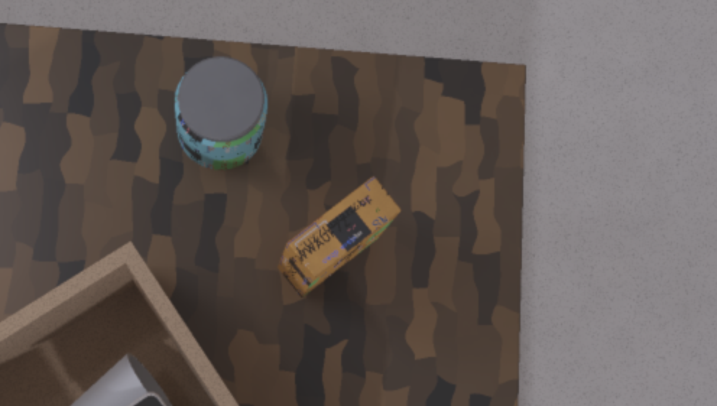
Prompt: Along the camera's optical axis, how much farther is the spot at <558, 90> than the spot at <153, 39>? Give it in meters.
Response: The extra depth of the spot at <558, 90> over the spot at <153, 39> is 0.8 metres.

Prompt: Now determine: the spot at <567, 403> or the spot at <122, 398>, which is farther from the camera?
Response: Of the pair the spot at <567, 403> and the spot at <122, 398>, the one farther out is the spot at <567, 403>.

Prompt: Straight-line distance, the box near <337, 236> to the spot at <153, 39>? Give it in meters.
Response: Taking depth into account, the box near <337, 236> and the spot at <153, 39> are 0.3 metres apart.

